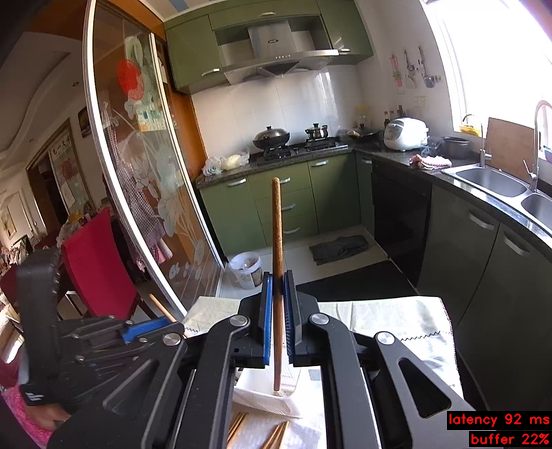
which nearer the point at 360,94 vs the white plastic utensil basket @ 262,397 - The white plastic utensil basket @ 262,397
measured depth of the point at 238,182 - 1565 mm
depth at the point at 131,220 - 720 mm
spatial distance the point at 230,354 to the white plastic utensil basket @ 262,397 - 160 mm
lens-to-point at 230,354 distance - 63 mm
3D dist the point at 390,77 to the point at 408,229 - 1333 mm
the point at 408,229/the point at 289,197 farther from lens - The point at 289,197
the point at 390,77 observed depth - 1271 mm
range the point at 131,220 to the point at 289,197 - 1186 mm
